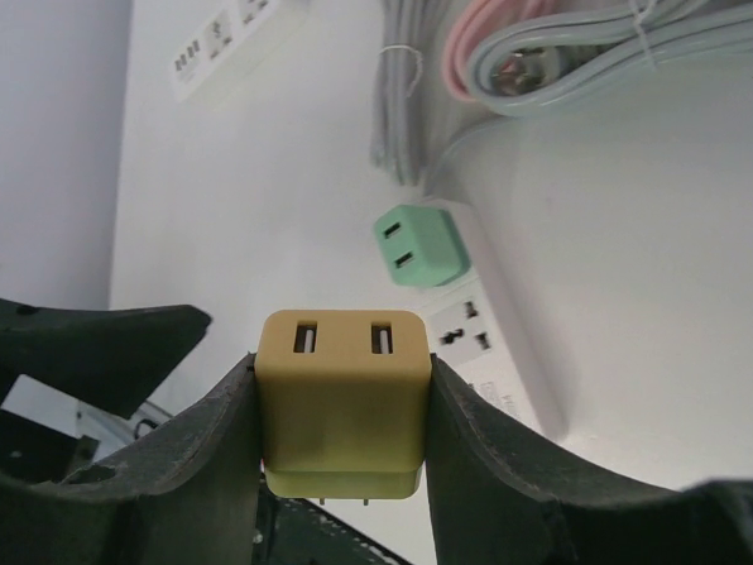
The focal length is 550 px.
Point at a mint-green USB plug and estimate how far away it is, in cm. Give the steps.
Location: (423, 252)
Edges: (403, 205), (437, 285)
Size in the image = sqrt((437 - 403)^2 + (285 - 205)^2) = 87 px
Physical size ≈ 4.8 cm
Depth = focal length * physical size / size in the image = 550 * 4.8 / 87 = 30.3 cm
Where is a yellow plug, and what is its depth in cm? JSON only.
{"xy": [341, 360], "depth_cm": 12.4}
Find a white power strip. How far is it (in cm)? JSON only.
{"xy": [252, 24], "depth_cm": 43.7}
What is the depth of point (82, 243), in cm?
69.8
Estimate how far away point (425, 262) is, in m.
0.281
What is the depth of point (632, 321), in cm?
28.5
